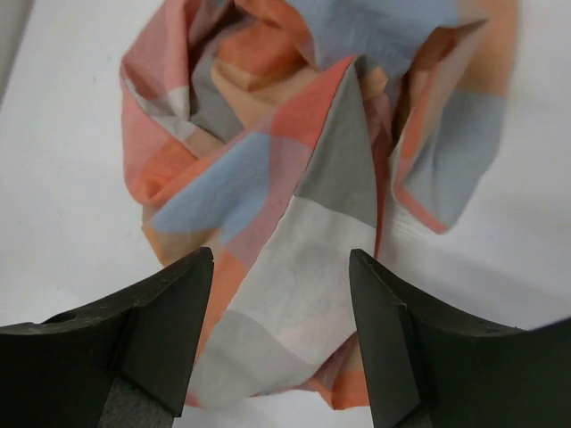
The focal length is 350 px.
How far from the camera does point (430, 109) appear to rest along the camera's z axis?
22.7cm

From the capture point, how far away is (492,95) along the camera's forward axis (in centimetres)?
26.3

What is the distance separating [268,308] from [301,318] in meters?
0.024

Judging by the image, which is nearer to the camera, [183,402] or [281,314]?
[183,402]

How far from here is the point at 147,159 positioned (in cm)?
31.7

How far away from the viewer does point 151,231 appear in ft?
1.022

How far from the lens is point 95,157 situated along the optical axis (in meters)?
0.413

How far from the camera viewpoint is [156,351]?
3.49 inches

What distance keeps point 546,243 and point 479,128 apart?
0.097m

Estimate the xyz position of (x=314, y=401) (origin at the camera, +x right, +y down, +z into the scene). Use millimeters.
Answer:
(19, 168, 308)

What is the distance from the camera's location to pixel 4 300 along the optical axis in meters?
0.460

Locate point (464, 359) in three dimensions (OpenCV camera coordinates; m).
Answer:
(0.024, 0.021, 0.048)

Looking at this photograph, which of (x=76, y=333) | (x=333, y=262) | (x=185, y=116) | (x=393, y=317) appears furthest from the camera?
(x=185, y=116)

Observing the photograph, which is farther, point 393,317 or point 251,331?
point 251,331

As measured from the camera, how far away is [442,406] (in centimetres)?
6.2

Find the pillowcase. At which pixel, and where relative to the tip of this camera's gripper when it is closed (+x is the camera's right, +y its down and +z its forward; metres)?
(303, 178), offset (0.012, -0.039, 0.066)

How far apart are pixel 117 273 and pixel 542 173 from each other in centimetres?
41.9

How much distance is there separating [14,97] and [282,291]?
0.485 meters
